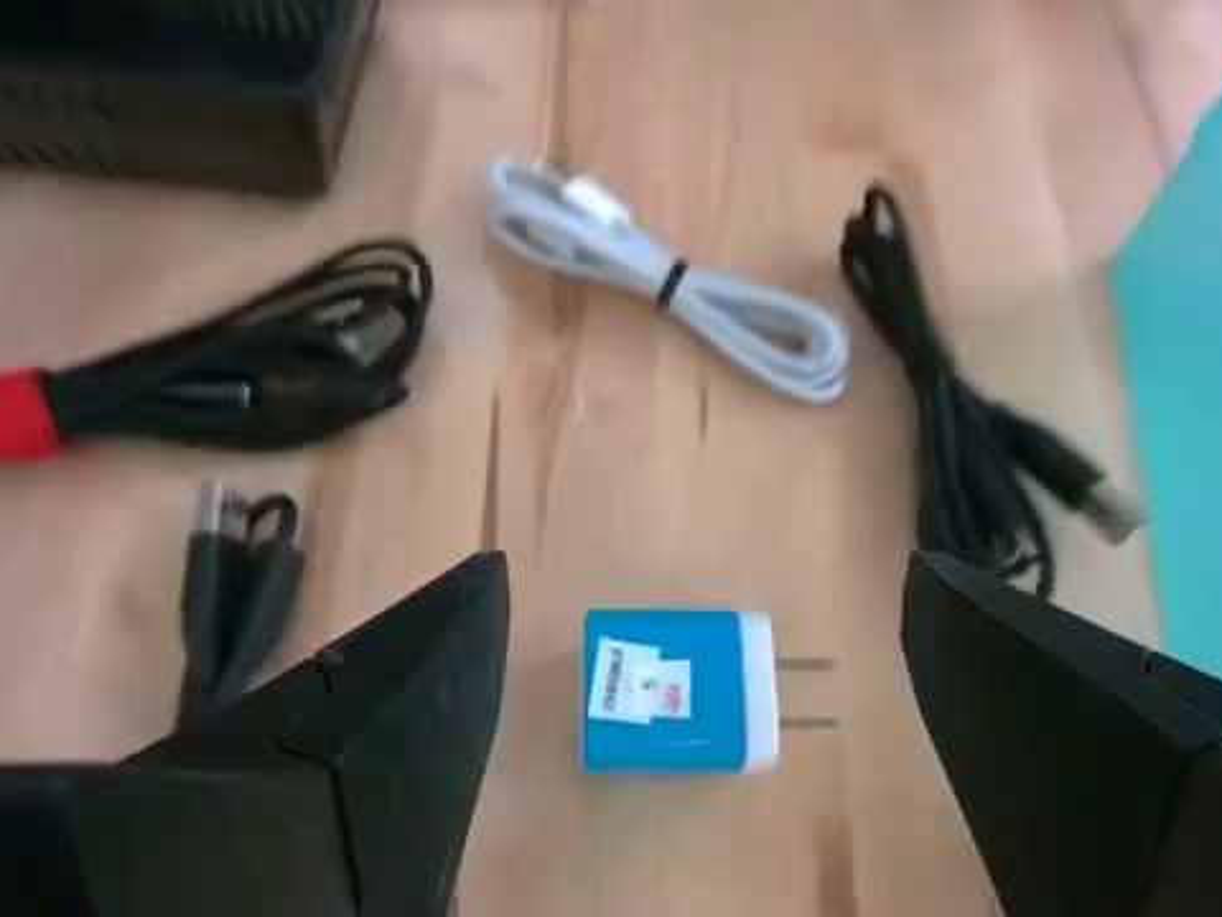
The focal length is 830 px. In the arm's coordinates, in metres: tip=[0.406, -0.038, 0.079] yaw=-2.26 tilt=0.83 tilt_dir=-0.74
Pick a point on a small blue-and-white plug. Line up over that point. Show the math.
Small blue-and-white plug: pixel (681, 689)
Where the gripper would land: (678, 686)
Offset right in the picture ≈ 0.000 m
Offset up in the picture ≈ 0.000 m
Picture right, in the arm's axes = (cos(yaw), sin(yaw)) = (cos(-2.26), sin(-2.26)) = (-0.636, -0.772)
Picture up, in the arm's axes = (-sin(yaw), cos(yaw)) = (0.772, -0.636)
Move = offset right · picture right + offset up · picture up = 0.000 · (-0.636, -0.772) + 0.000 · (0.772, -0.636) = (0.000, 0.000) m
Goal = tip + move = (0.406, -0.038) + (0.000, 0.000) = (0.406, -0.038) m
Length of the move = √(0.000² + 0.000²) = 0.000 m
Lined up to begin with (within 0.02 m)? 0.000 < 0.02, so yes
